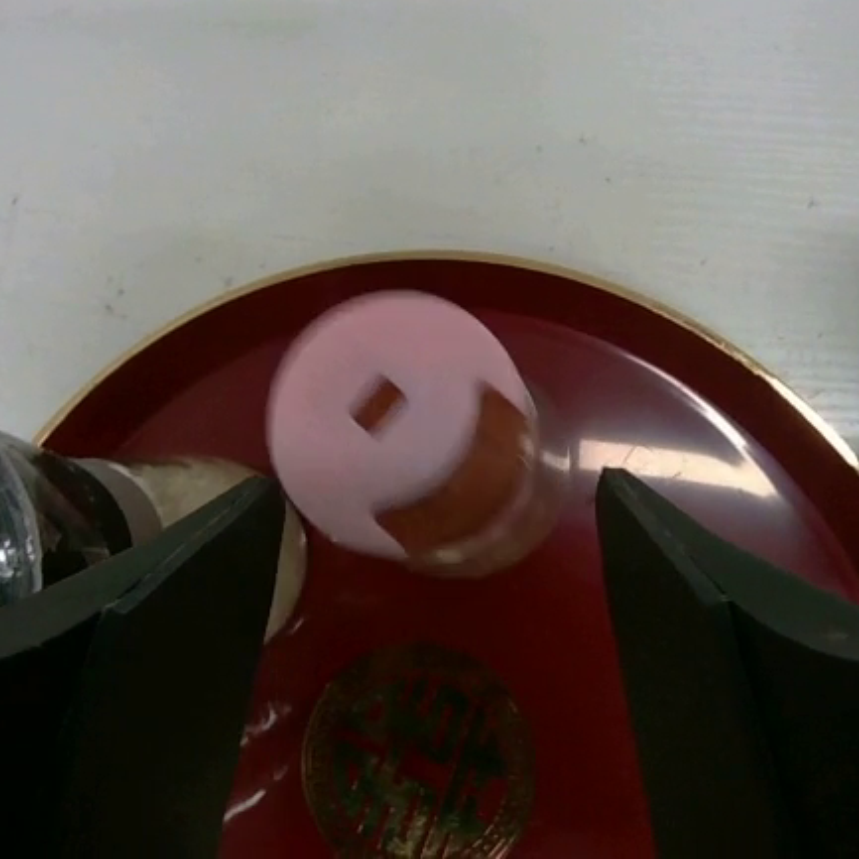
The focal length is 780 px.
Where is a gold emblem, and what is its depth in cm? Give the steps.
Location: (417, 740)
Opposite edges: (304, 751), (530, 751)
Size in pixels = 530 - 304 = 226 px
Physical size ~ 6.8 cm
Depth = focal length * physical size / size in pixels = 780 * 6.8 / 226 = 23.5 cm
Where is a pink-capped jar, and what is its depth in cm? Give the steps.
Location: (409, 437)
Opposite edges: (302, 513), (519, 374)
Size in pixels = sqrt((519 - 302)**2 + (513 - 374)**2) = 258 px
Physical size ~ 4.5 cm
Depth = focal length * physical size / size in pixels = 780 * 4.5 / 258 = 13.6 cm
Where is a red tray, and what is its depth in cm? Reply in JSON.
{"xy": [655, 397], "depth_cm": 23.8}
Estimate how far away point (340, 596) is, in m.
0.241
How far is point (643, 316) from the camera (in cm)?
22.3
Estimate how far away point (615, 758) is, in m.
0.222
